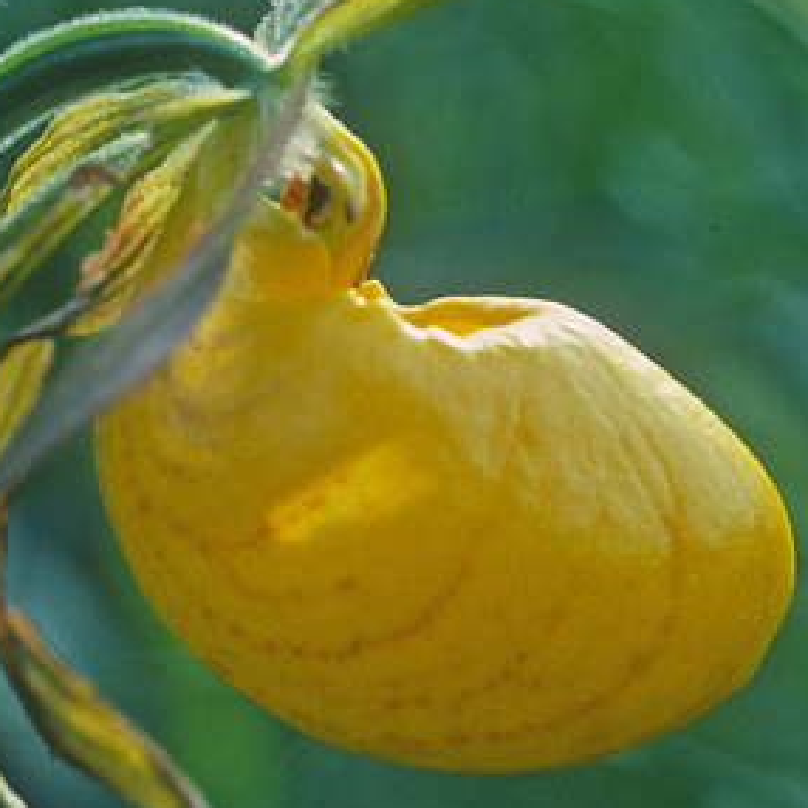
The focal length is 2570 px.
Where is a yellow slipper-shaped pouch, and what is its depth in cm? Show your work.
Location: (436, 509)
Opposite edges: (159, 374), (758, 656)
Size in pixels = √((758 − 159)² + (656 − 374)²) = 662 px
Real size ≈ 3.8 cm
Distance from the camera = focal length × real size / size in pixels = 2570 × 3.8 / 662 = 14.8 cm
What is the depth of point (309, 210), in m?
0.16
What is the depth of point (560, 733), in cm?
15.1
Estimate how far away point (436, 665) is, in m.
0.15
